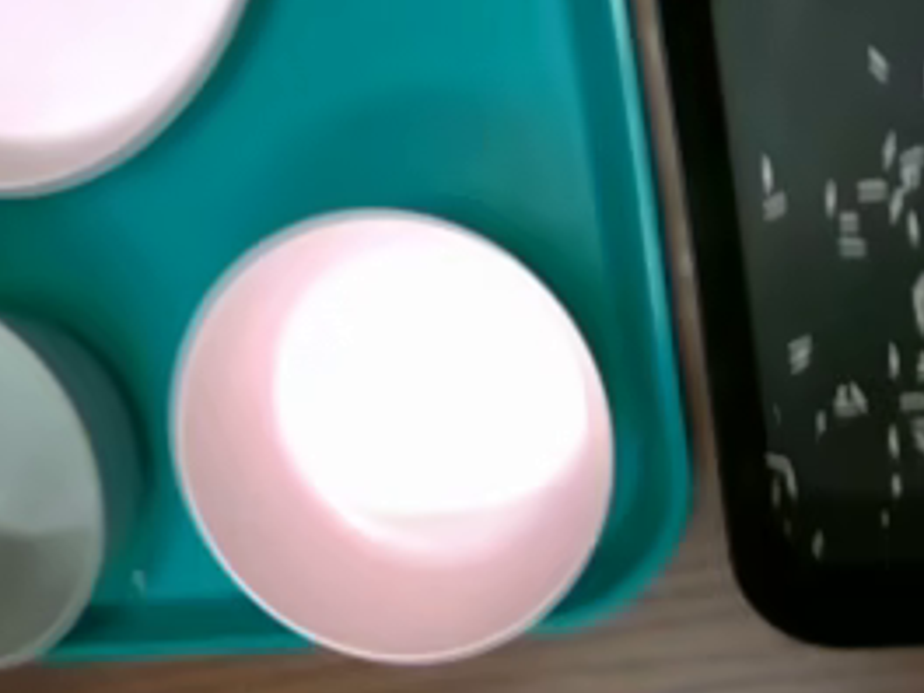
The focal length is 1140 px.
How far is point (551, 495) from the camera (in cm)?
32.4
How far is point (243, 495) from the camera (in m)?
0.33
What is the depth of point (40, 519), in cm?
39.2
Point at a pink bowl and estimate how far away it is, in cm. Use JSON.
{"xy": [390, 428], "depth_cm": 34.1}
